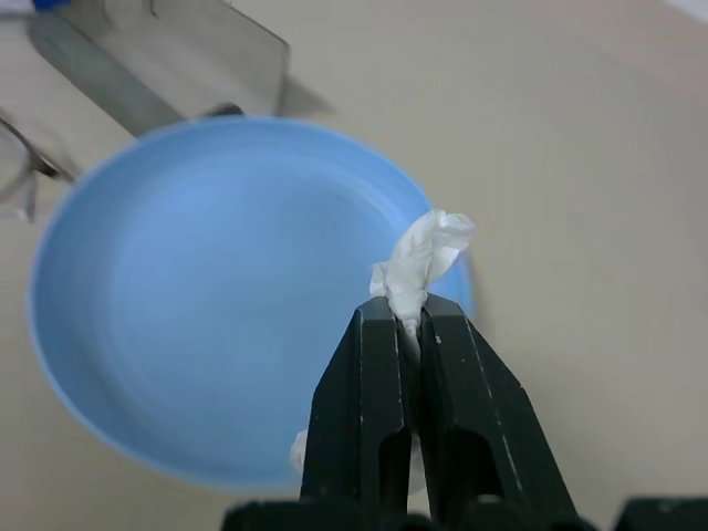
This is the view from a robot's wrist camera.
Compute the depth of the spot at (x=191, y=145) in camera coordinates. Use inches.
about 9.2 inches
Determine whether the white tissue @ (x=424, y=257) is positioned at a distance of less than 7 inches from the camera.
yes
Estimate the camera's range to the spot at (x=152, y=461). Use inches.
about 5.9 inches
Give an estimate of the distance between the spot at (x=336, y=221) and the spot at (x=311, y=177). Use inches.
about 1.3 inches
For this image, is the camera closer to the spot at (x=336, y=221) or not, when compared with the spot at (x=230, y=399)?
no
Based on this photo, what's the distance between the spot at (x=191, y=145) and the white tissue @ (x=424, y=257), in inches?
about 7.3 inches
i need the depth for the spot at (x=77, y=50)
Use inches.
about 10.8 inches
